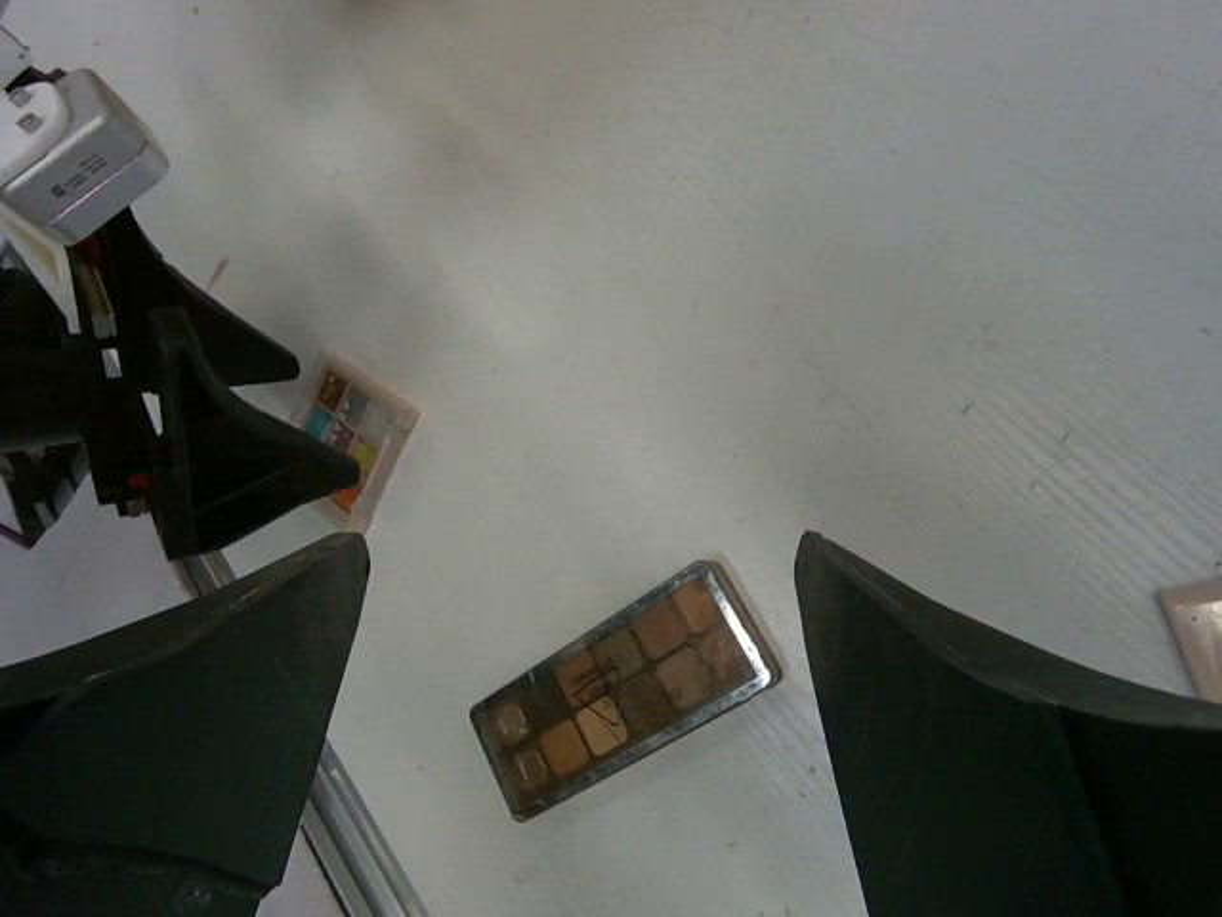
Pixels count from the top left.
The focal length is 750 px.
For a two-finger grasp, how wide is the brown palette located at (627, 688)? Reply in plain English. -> About 52 mm across.
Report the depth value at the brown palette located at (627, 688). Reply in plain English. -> Its depth is about 295 mm.
